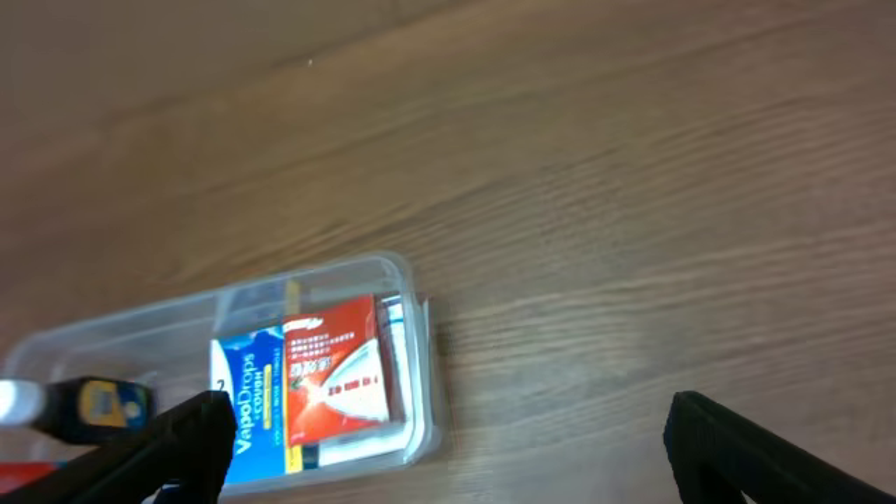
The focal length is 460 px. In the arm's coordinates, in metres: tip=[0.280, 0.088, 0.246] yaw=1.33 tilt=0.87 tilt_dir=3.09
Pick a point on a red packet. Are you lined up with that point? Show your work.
Red packet: at (338, 405)
Spot straight below the gripper: (523, 442)
Offset right in the picture ≈ -0.113 m
Offset up in the picture ≈ 0.021 m
Picture right, in the arm's axes = (cos(yaw), sin(yaw)) = (cos(1.33), sin(1.33)) = (0.238, 0.971)
Picture up, in the arm's axes = (-sin(yaw), cos(yaw)) = (-0.971, 0.238)
Move = offset right · picture right + offset up · picture up = -0.113 · (0.238, 0.971) + 0.021 · (-0.971, 0.238) = (-0.047, -0.105) m
New position = tip + move = (0.280, 0.088) + (-0.047, -0.105) = (0.233, -0.017) m
Distance to move = √((-0.047)² + (-0.105)²) = 0.115 m
Lined up (within 0.02 m)? 0.115 ≥ 0.02, so no
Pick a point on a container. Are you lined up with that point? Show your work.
Container: at (142, 345)
Spot straight below the gripper: (523, 442)
Offset right in the picture ≈ -0.314 m
Offset up in the picture ≈ 0.073 m
Picture right, in the arm's axes = (cos(yaw), sin(yaw)) = (cos(1.33), sin(1.33)) = (0.238, 0.971)
Picture up, in the arm's axes = (-sin(yaw), cos(yaw)) = (-0.971, 0.238)
Move = offset right · picture right + offset up · picture up = -0.314 · (0.238, 0.971) + 0.073 · (-0.971, 0.238) = (-0.146, -0.288) m
New position = tip + move = (0.280, 0.088) + (-0.146, -0.288) = (0.134, -0.200) m
Distance to move = √((-0.146)² + (-0.288)²) = 0.323 m
Lined up (within 0.02 m)? 0.323 ≥ 0.02, so no
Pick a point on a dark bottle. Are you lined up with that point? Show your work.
Dark bottle: at (88, 408)
Spot straight below the gripper: (523, 442)
Offset right in the picture ≈ -0.336 m
Offset up in the picture ≈ 0.022 m
Picture right, in the arm's axes = (cos(yaw), sin(yaw)) = (cos(1.33), sin(1.33)) = (0.238, 0.971)
Picture up, in the arm's axes = (-sin(yaw), cos(yaw)) = (-0.971, 0.238)
Move = offset right · picture right + offset up · picture up = -0.336 · (0.238, 0.971) + 0.022 · (-0.971, 0.238) = (-0.101, -0.321) m
New position = tip + move = (0.280, 0.088) + (-0.101, -0.321) = (0.179, -0.233) m
Distance to move = √((-0.101)² + (-0.321)²) = 0.337 m
Lined up (within 0.02 m)? 0.337 ≥ 0.02, so no
